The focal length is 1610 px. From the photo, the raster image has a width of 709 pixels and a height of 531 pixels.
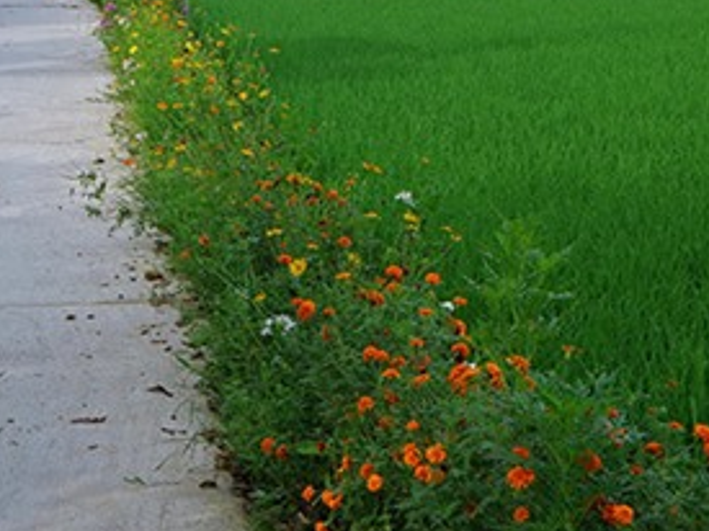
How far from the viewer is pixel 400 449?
348 cm

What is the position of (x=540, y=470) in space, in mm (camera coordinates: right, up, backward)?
(349, -385, -3075)

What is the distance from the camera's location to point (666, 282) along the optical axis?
5488 millimetres

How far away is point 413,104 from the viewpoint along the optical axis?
33.4ft

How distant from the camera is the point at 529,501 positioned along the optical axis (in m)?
3.07

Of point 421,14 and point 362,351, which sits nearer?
point 362,351

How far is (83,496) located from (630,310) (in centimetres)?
182

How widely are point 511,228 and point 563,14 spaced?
574 inches

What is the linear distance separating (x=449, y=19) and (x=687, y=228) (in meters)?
11.5

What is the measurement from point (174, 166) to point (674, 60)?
6875 mm

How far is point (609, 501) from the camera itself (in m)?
2.96

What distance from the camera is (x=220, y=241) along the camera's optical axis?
228 inches

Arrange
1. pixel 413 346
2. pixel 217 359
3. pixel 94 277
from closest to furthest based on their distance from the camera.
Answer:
pixel 413 346, pixel 217 359, pixel 94 277

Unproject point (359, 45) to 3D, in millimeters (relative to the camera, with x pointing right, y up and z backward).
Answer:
(48, 2033, -14746)

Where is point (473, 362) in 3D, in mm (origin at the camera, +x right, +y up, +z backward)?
(292, -237, -4003)

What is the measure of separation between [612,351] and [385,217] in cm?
196

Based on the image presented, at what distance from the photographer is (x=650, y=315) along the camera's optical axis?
16.5 feet

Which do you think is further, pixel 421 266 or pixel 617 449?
pixel 421 266

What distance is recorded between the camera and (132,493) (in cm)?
436

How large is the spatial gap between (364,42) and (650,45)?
2634 millimetres

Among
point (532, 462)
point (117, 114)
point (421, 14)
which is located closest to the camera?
point (532, 462)

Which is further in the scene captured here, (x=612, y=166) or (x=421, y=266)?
(x=612, y=166)

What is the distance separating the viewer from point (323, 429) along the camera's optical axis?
4104 mm
